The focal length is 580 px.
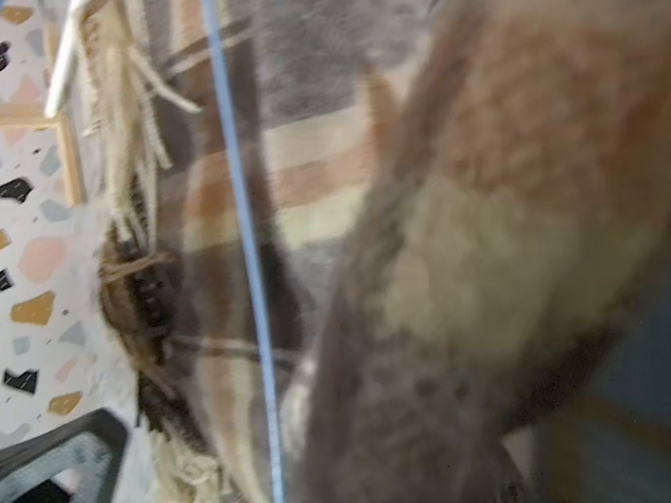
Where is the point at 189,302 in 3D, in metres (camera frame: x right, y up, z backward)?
(-0.076, -0.023, -0.317)

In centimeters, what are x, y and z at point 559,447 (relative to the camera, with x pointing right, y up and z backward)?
(5.7, -4.5, -15.3)

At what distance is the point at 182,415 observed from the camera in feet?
1.21

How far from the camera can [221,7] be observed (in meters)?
0.25

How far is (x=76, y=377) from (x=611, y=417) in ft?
2.70

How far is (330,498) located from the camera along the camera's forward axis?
7.5 centimetres

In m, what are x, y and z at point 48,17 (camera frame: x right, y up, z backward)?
(-0.365, 0.282, -0.728)

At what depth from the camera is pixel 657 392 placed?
0.13 m

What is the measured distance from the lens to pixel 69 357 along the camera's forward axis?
0.83 meters

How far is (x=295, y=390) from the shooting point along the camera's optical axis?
241mm

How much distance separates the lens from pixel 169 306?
339mm

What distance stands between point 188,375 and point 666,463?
0.26m

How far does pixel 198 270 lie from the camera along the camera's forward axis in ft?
0.99

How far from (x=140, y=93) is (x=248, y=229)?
0.13 meters

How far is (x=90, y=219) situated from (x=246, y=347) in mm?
468

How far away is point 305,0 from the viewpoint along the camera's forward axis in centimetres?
18.2
